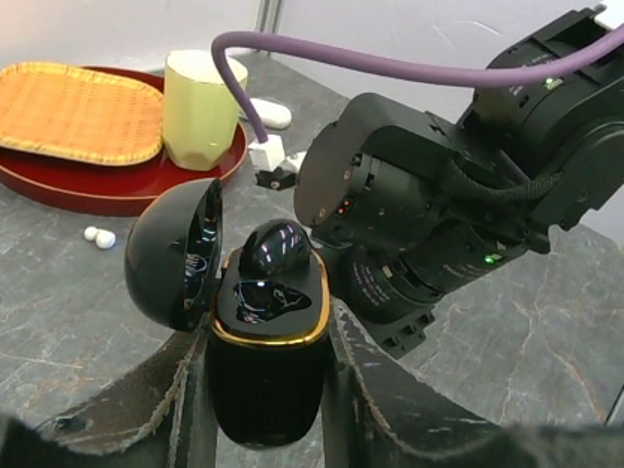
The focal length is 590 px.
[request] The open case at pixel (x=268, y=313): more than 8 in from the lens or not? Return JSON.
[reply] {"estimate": false}
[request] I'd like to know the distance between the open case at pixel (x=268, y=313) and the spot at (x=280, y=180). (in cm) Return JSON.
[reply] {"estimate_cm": 28.9}
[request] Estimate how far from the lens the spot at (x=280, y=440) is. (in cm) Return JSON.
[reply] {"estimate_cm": 12.5}
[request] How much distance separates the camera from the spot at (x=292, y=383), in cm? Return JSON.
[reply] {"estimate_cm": 11.7}
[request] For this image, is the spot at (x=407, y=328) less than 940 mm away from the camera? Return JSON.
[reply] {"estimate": true}
